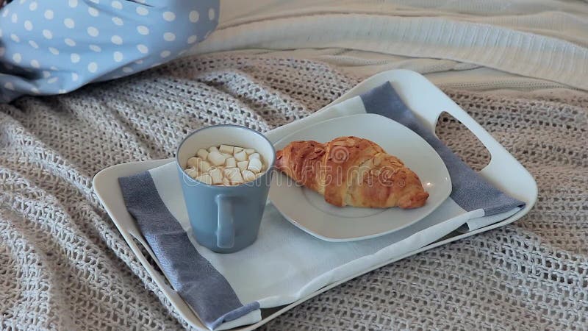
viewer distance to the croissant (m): 1.029
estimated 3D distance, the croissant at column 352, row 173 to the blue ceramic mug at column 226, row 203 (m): 0.158
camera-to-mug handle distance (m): 0.953
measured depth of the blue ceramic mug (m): 0.940
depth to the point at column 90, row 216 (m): 1.043
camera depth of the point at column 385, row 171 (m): 1.035
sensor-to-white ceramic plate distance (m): 1.022
